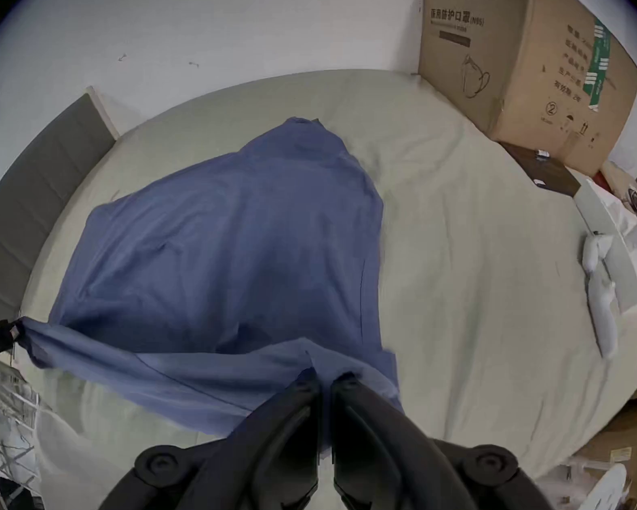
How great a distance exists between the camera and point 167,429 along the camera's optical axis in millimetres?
159

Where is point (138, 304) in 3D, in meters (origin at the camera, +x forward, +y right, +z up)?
(0.240, -0.240, -0.060)

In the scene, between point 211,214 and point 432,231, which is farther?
point 211,214

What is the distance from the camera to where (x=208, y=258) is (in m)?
0.263

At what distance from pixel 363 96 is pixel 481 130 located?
315 mm

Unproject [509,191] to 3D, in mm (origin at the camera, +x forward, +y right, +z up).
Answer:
(297, 326, 118)

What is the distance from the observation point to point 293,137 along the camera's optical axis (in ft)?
1.150

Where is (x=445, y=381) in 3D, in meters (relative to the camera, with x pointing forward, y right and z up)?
(0.169, 0.118, -0.115)

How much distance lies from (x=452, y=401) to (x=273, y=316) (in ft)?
0.626

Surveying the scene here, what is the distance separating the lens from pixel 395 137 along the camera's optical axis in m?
0.386

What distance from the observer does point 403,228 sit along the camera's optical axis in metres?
0.268

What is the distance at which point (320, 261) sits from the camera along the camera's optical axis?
24.4 cm

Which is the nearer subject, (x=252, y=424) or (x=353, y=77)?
(x=252, y=424)

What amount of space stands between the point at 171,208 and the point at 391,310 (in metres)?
0.336

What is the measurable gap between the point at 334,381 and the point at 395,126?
0.478 m

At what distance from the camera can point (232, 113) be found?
551 millimetres

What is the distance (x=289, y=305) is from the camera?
0.221 meters

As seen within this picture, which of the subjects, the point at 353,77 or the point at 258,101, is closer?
the point at 258,101

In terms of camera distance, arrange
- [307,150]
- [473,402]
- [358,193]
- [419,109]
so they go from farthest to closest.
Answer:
[419,109], [307,150], [358,193], [473,402]

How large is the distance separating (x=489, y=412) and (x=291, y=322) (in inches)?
8.64

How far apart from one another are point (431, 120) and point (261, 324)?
53.7cm

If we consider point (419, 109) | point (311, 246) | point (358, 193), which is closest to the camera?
point (311, 246)

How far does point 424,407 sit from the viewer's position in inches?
6.29
